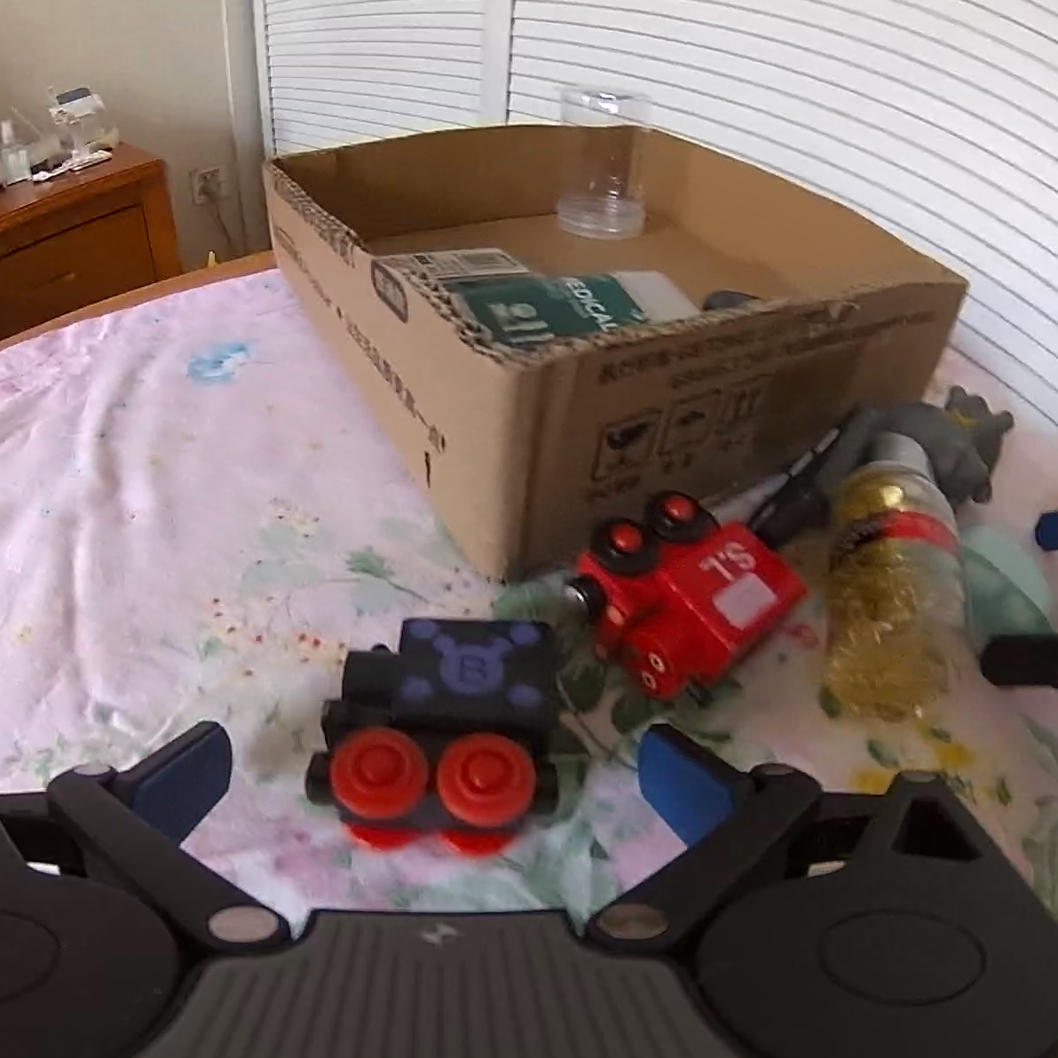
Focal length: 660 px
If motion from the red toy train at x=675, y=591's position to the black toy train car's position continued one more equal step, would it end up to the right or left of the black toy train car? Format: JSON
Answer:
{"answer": "left"}
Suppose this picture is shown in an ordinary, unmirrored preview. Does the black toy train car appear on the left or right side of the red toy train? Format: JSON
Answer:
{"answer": "left"}
